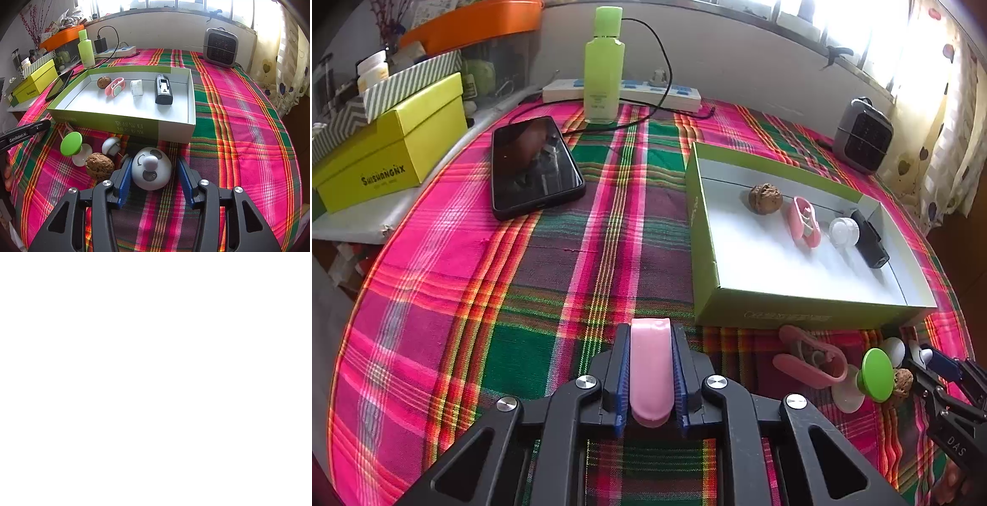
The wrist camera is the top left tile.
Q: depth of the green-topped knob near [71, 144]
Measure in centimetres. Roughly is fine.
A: 11 cm
